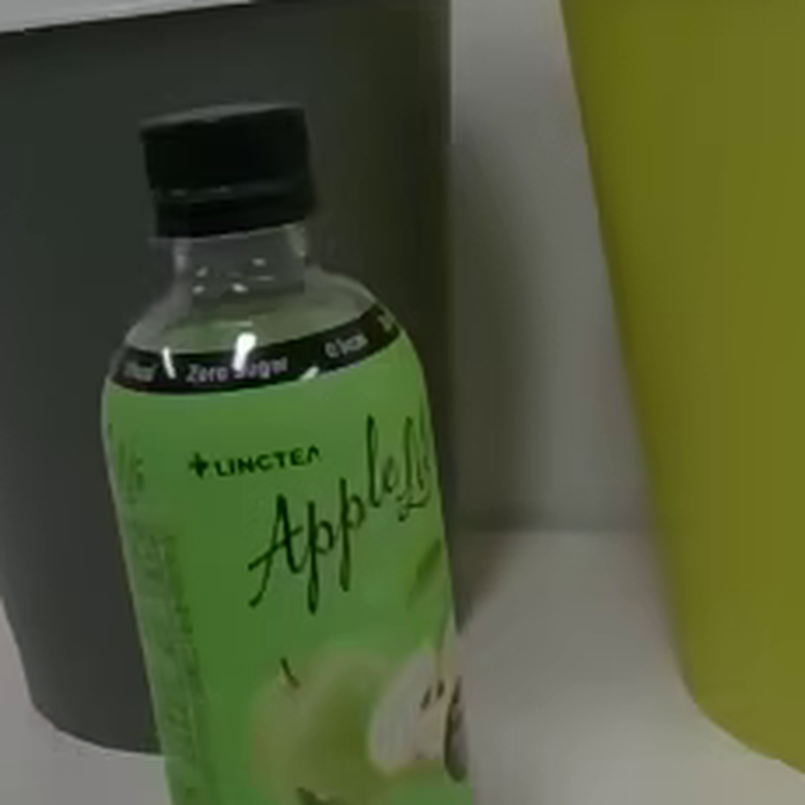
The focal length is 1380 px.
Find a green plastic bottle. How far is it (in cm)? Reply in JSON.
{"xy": [274, 474], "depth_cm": 24.1}
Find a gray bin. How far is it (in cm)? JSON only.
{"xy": [12, 208], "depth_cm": 37.8}
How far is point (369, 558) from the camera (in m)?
0.250
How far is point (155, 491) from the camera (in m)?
0.246
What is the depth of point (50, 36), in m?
0.355
